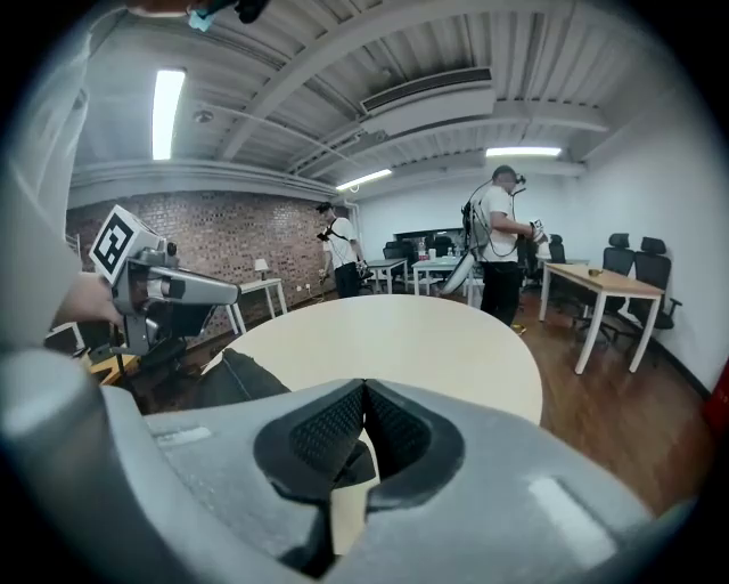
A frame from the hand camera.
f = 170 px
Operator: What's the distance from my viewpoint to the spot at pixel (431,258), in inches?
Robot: 86.6 inches.
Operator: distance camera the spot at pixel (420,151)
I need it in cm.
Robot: 290.4 centimeters.
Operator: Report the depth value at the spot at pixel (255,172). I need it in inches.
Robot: 83.5 inches.
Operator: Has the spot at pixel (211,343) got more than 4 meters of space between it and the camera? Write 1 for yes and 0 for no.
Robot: 0
